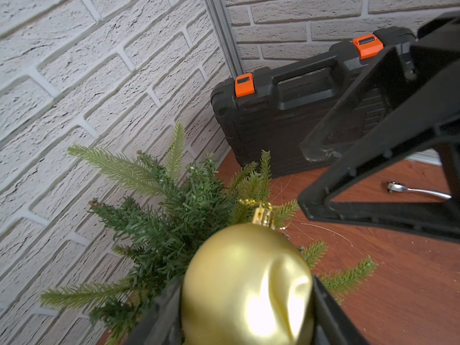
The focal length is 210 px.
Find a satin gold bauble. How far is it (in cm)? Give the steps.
Location: (248, 284)
Edge pixels: (183, 284), (312, 284)
Apparent size = 312 − 183 = 129 px
True size ≈ 4.9 cm
Depth = focal length × true size / apparent size = 210 × 4.9 / 129 = 8.0 cm
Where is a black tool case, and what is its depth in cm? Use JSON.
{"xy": [266, 120], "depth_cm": 46.3}
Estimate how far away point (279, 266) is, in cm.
7.8
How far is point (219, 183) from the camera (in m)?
0.21
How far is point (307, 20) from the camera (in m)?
0.50
